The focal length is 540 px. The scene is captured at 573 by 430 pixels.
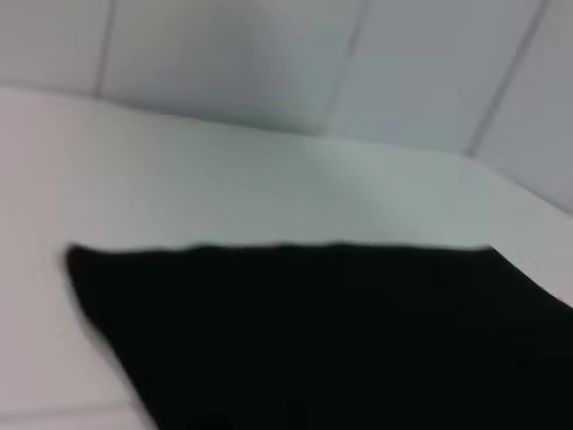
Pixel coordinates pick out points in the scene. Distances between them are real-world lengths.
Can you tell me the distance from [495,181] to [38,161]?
78.4cm

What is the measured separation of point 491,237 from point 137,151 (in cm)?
47.9

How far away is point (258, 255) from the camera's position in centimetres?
51.8

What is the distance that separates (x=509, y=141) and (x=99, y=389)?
3.107 ft

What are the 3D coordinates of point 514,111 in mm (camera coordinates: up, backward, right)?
(202, -1045, 444)

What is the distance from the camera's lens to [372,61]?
0.867m

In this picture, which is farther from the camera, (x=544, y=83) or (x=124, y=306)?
(x=544, y=83)

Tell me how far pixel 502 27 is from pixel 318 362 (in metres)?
0.755

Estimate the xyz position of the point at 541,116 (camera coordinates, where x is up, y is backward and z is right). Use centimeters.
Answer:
(18.4, -100.3, 47.4)

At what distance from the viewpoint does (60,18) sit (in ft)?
2.221

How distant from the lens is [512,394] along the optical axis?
0.437 m

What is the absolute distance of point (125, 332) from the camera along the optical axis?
1.220 feet

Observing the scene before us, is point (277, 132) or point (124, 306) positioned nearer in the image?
point (124, 306)

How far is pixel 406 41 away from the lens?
87.0cm

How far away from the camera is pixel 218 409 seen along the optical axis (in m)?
0.334

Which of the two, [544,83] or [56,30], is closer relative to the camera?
[56,30]

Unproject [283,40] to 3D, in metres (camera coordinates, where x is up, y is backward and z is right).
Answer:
(0.257, -0.793, 0.004)

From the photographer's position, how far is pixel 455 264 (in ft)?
2.041

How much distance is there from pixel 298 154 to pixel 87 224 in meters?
0.410

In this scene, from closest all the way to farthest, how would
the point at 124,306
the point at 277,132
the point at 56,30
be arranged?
1. the point at 124,306
2. the point at 56,30
3. the point at 277,132

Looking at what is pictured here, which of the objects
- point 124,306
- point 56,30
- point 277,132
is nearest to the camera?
point 124,306

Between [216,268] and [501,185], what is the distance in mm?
697

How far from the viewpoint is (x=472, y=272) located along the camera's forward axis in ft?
2.022
